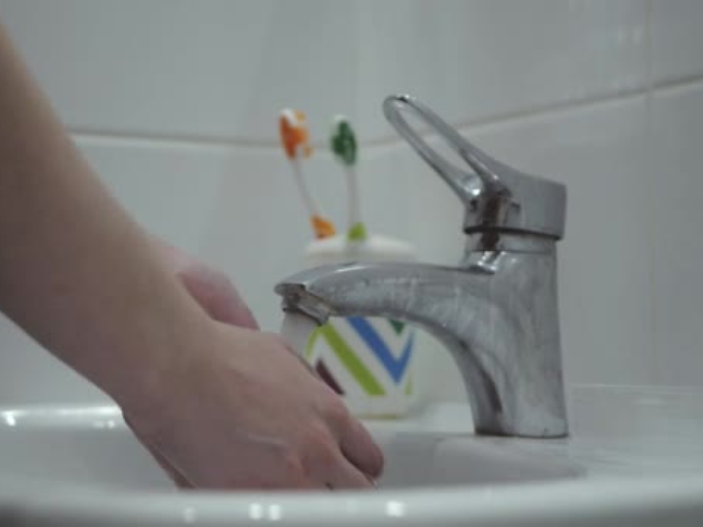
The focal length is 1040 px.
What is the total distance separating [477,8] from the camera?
29.3 inches

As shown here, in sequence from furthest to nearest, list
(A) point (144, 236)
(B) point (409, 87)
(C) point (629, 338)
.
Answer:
(B) point (409, 87), (C) point (629, 338), (A) point (144, 236)

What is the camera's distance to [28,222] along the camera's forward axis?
0.32 meters

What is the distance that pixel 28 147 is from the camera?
32 cm

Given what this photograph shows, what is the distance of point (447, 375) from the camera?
773 mm

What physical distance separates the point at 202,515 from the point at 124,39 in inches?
23.1

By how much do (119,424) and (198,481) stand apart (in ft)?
0.98

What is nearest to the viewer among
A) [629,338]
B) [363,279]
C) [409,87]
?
[363,279]

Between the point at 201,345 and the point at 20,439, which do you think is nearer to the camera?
the point at 201,345

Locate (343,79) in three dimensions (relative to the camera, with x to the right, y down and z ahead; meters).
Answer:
(-0.01, -0.15, 0.86)

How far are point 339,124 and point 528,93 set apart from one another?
130mm

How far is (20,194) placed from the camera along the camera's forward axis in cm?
32

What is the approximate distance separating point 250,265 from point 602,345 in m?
0.30

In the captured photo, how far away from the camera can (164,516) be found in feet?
0.80

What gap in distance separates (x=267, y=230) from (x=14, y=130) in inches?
20.1

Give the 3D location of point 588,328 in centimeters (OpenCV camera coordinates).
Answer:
(15, 4, 65)

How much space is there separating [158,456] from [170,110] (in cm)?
40

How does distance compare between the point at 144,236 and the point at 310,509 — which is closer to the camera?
the point at 310,509

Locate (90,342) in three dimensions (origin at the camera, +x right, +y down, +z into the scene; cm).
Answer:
(-9, 3, 35)

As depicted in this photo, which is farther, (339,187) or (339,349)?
(339,187)

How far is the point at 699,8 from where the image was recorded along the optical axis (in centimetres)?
58

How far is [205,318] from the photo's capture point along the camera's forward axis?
0.38 metres

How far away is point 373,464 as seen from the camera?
44 centimetres
